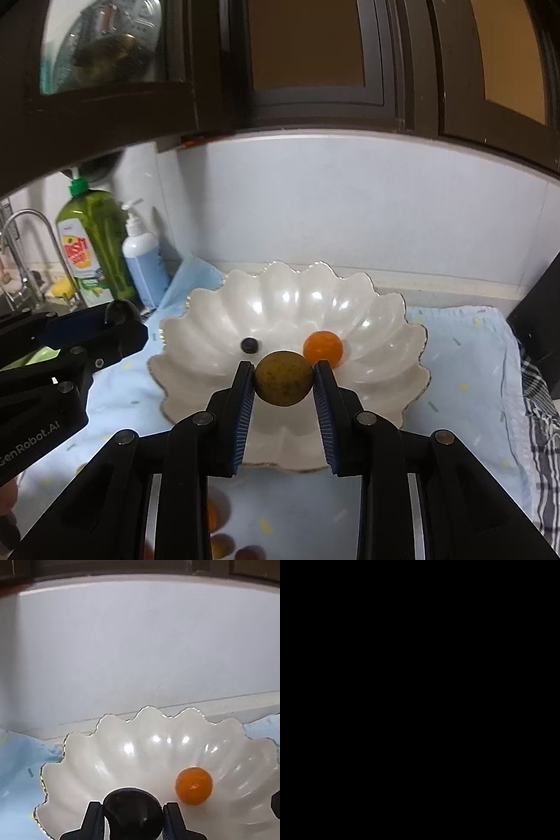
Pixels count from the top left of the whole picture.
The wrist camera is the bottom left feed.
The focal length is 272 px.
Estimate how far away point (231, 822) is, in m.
0.289
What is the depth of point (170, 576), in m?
0.334
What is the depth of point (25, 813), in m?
0.313
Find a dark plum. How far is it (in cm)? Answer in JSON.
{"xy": [133, 820], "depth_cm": 11.0}
